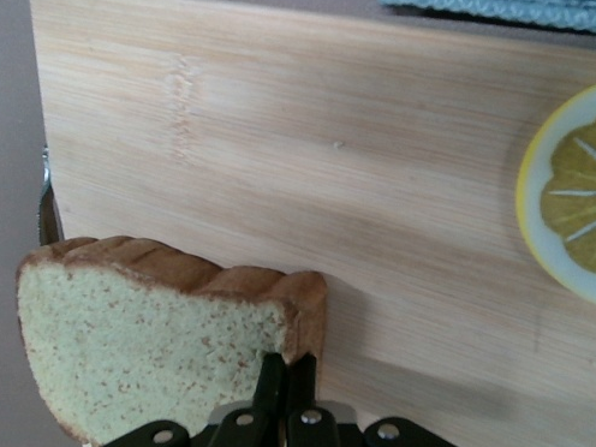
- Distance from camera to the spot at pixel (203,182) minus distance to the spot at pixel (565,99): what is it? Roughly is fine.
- around 6 centimetres
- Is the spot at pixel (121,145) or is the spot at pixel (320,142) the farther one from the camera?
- the spot at pixel (121,145)
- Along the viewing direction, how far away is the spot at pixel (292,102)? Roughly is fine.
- around 14 centimetres
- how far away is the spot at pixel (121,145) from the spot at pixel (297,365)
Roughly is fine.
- around 10 centimetres
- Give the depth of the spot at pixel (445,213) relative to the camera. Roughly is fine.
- around 13 centimetres
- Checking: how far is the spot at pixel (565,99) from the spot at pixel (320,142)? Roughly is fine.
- around 7 centimetres
